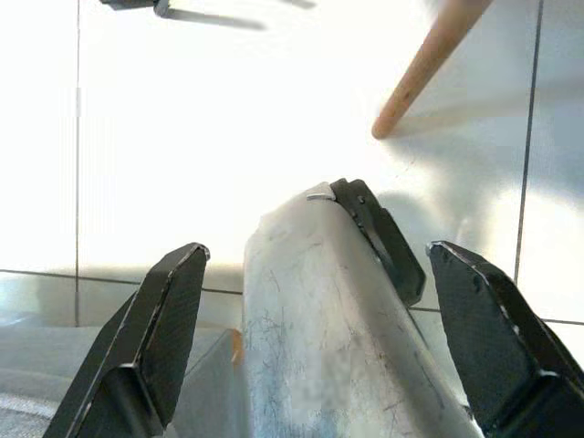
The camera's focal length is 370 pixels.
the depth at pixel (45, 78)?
Roughly 0.574 m from the viewpoint.
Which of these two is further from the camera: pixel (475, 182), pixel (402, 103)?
Pixel (475, 182) is the farther one.
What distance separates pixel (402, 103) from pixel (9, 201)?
0.592 m
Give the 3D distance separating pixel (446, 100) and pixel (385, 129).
Just about 0.091 m.
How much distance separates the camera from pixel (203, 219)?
Depth: 0.513 m.
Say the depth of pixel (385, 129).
Pixel (385, 129) sits about 0.449 m away.
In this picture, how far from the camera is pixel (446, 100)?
The depth is 0.464 m.
